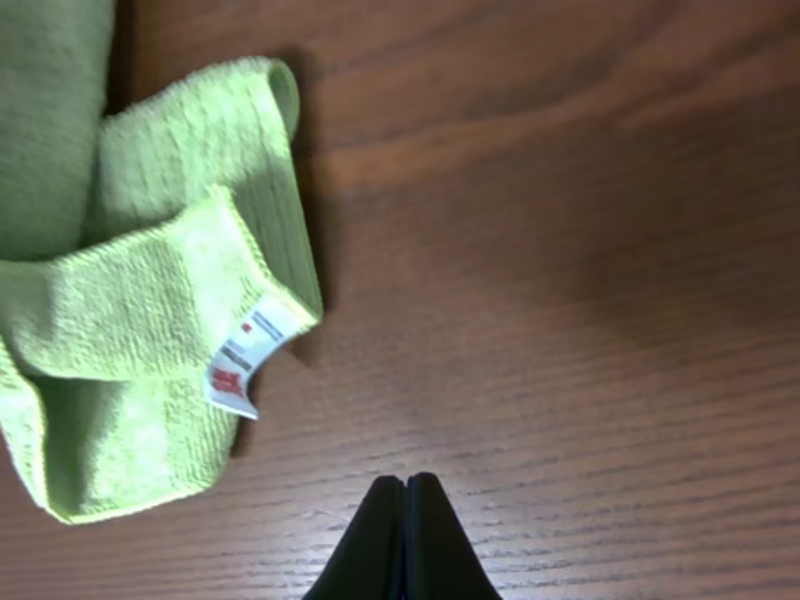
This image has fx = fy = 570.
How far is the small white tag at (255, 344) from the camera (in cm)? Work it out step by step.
Real size ≈ 3.5 cm
Opposite edges: (225, 406), (278, 300)
Size in the image = sqrt((278 - 225)^2 + (406 - 300)^2) = 119 px
Depth = focal length * real size / size in the image = 570 * 3.5 / 119 = 16.8 cm
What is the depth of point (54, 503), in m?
0.203
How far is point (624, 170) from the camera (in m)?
0.172
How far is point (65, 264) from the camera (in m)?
0.180
